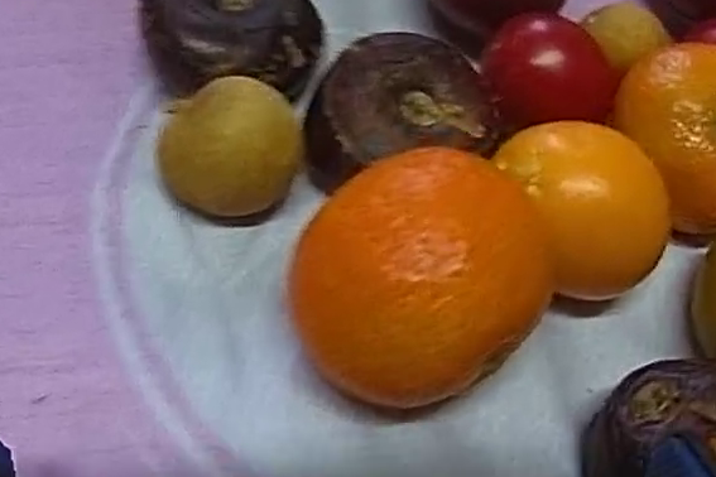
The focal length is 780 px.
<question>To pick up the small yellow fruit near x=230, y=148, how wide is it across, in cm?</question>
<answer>2.7 cm</answer>
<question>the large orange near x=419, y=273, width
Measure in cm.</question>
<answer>4.5 cm</answer>
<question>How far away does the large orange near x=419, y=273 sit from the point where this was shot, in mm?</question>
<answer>115 mm</answer>
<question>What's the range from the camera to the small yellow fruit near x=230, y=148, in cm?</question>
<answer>14.4 cm</answer>
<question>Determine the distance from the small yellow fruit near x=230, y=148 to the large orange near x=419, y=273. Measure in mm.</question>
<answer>48 mm</answer>
